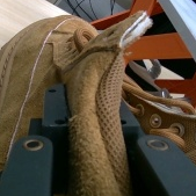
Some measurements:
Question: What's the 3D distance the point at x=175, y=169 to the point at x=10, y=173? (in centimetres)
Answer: I'd say 3.9 centimetres.

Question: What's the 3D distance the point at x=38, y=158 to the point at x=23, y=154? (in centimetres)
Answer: I'd say 0.4 centimetres.

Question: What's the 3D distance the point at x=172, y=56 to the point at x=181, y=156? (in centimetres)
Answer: I'd say 26.6 centimetres.

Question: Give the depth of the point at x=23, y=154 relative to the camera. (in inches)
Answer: Maybe 2.6 inches.

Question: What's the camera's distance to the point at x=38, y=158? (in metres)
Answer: Estimated at 0.065 metres.

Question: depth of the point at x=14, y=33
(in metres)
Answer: I'd estimate 0.351 metres.

